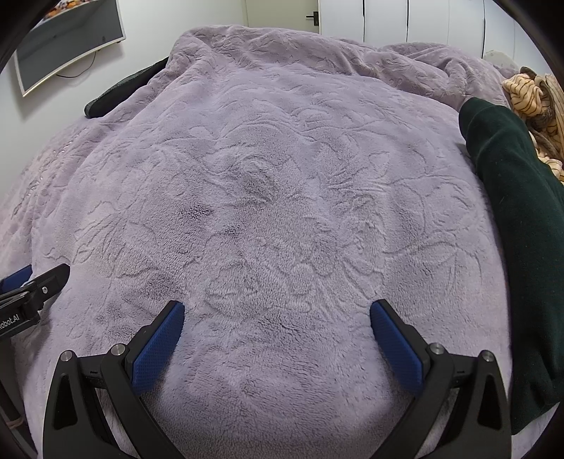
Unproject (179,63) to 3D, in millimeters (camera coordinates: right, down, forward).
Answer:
(-171, -292, 247)

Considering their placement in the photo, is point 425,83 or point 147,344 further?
point 425,83

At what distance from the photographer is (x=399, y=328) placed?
0.082m

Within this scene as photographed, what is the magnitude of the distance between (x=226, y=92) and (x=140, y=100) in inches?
6.43

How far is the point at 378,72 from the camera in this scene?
264mm

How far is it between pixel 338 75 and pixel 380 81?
0.076m

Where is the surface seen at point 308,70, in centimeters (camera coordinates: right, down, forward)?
(4.4, -26.0, 26.3)

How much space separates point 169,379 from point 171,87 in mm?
320

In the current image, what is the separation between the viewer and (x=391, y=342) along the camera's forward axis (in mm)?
83

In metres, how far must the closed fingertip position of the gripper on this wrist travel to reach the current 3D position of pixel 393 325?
0.068

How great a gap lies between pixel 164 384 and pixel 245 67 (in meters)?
0.404

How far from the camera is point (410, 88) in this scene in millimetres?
250

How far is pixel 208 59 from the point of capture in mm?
249

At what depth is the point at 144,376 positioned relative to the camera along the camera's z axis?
6.5cm

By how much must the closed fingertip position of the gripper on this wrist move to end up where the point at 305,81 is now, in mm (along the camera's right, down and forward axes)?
(32, -240, 101)

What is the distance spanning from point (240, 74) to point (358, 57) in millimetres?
205

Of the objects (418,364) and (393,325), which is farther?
(393,325)

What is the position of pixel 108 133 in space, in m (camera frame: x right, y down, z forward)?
(-0.218, -0.130, 0.185)

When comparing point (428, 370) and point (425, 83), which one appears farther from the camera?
point (425, 83)

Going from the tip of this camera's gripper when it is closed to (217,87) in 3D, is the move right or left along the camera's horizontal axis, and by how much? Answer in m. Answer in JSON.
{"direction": "left", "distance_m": 0.082}

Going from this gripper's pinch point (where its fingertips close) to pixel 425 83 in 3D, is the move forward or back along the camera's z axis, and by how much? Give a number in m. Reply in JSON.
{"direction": "forward", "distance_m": 0.110}

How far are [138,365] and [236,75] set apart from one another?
34.7cm

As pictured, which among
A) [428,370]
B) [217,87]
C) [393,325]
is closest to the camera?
[428,370]

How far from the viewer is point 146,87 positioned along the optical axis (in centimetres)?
24.5

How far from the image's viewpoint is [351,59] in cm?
26.1

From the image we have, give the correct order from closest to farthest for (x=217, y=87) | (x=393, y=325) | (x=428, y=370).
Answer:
1. (x=428, y=370)
2. (x=393, y=325)
3. (x=217, y=87)

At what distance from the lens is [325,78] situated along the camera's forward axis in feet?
0.795
